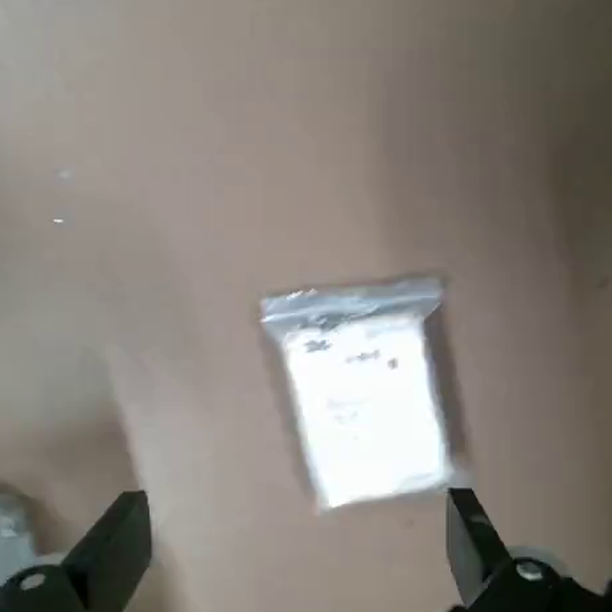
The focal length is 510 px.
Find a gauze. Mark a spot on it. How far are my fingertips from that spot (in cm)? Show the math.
Where the fingertips would meet: at (302, 494), depth ~ 15.6 cm
Gauze: at (368, 387), depth ~ 27.7 cm
Forward = object depth - fingertip depth = 27.7 - 15.6 = 12.1 cm
Right of the fingertips ~ 2.9 cm
Down from the fingertips ~ -1.6 cm
Straight-line distance = sqrt(forward**2 + right**2 + down**2) = sqrt(12.1**2 + 2.9**2 + (-1.6)**2) = 12.5 cm
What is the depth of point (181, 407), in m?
0.292
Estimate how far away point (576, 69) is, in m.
0.262
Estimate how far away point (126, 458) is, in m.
0.297
